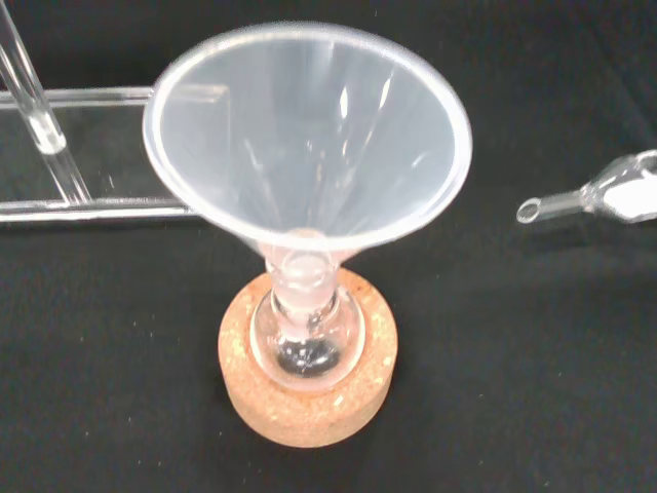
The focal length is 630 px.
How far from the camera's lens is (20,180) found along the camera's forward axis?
360 mm

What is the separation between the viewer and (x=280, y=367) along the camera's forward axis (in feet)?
0.857

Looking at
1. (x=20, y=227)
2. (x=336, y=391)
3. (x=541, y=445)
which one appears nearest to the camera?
(x=336, y=391)

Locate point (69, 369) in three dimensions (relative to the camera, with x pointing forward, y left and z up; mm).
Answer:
(295, 122, -57)

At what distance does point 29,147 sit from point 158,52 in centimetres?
11.2

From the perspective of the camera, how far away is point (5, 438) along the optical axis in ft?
0.905

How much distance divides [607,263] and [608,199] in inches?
1.46

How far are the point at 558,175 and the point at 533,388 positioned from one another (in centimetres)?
14.0

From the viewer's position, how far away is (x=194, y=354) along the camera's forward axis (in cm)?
30.0

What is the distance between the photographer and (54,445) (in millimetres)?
275

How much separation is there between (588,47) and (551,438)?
0.290 m

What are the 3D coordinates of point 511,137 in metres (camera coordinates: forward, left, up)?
(0.391, -0.112, 0.069)

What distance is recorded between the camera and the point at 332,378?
0.854 ft

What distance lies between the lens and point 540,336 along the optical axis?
0.310m

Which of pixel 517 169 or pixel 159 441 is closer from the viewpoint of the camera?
pixel 159 441

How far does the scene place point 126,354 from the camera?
30.0 cm

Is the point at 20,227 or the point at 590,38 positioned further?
the point at 590,38
